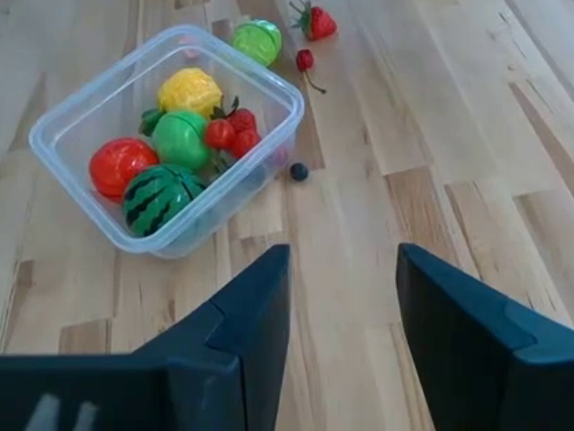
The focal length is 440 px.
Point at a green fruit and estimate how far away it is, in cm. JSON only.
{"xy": [179, 131], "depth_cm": 35.8}
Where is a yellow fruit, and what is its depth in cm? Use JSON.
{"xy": [191, 92], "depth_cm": 39.4}
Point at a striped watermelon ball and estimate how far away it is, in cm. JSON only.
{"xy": [167, 186], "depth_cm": 32.7}
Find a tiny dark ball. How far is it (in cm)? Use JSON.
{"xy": [296, 169], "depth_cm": 38.0}
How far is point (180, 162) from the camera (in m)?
0.36
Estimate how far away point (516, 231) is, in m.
0.33
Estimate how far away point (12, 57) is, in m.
0.53
